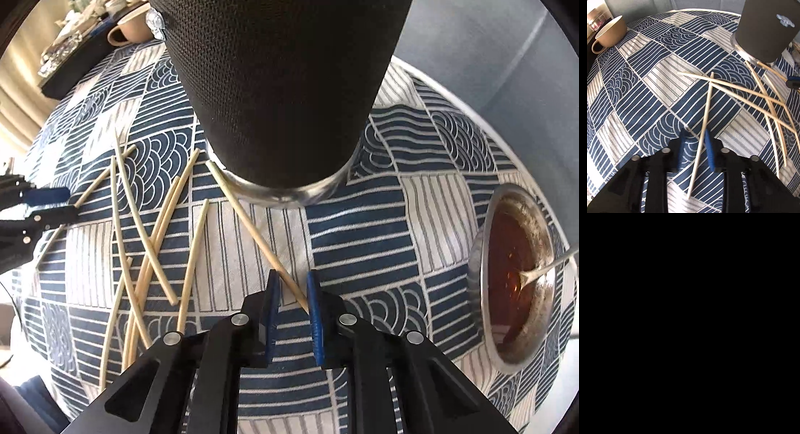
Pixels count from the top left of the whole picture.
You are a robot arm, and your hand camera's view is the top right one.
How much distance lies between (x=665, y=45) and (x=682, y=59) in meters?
0.057

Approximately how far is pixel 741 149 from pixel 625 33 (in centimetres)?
38.9

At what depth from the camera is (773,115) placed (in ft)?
0.422

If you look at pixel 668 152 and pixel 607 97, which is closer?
pixel 668 152

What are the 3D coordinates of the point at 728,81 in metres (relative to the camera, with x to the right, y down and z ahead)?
(0.054, -0.039, 0.146)

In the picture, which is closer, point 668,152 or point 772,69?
point 668,152

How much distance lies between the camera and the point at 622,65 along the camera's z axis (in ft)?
0.525

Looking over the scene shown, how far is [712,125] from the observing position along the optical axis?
0.130 m

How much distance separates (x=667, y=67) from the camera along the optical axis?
0.153 metres

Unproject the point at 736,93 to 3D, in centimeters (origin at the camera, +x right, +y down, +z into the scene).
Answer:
(6.4, -1.9, 14.1)

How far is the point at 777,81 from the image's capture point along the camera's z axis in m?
0.147

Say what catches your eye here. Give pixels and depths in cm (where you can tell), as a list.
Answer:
- black holder (767, 29)
- patterned tablecloth (632, 91): 14.4 cm

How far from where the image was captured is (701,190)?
0.106m

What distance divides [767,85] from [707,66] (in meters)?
0.116

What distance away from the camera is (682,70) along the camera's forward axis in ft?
0.497

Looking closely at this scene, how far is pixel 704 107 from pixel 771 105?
11.6cm

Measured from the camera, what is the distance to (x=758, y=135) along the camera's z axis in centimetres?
12.4
